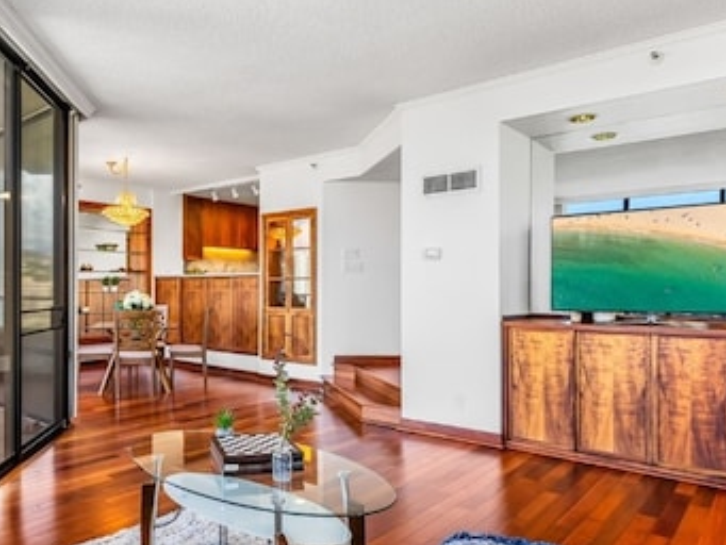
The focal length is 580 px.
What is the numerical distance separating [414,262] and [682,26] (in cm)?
218

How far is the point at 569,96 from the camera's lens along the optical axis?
4196mm

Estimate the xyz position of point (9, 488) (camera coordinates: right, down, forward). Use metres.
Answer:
(-1.95, 1.20, 2.87)

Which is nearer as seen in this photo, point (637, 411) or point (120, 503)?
point (120, 503)

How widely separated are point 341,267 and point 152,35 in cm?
375

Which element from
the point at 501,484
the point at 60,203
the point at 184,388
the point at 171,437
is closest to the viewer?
the point at 171,437

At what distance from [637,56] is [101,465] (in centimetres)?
413

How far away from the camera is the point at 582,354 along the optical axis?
414cm

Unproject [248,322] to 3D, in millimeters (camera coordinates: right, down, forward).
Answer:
(-1528, 654, 7371)

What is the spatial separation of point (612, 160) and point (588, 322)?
206 centimetres

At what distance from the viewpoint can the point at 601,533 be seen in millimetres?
2901

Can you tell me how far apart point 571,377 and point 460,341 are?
0.77 m

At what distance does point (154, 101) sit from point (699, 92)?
12.0 feet

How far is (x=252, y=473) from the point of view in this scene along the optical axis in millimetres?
2209

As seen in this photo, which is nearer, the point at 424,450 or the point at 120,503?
the point at 120,503

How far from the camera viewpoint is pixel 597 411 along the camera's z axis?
13.4 feet

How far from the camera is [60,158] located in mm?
4135

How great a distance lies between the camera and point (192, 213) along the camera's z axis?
27.6ft

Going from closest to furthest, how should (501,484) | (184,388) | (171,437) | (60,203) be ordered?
1. (171,437)
2. (501,484)
3. (60,203)
4. (184,388)

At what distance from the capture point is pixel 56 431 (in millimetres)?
3969

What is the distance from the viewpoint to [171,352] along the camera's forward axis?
5981 millimetres

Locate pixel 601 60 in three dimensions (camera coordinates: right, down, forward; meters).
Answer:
(1.44, -1.32, 4.08)

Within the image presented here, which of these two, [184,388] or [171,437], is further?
[184,388]
